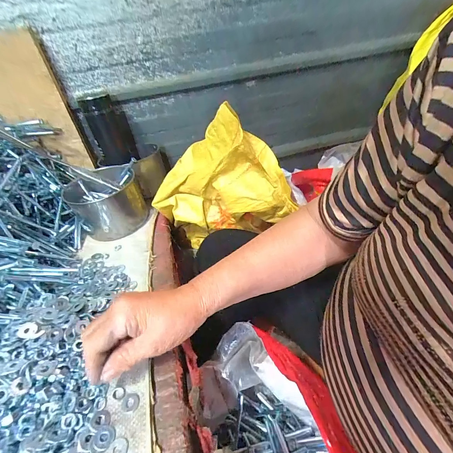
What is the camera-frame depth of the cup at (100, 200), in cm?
53.4
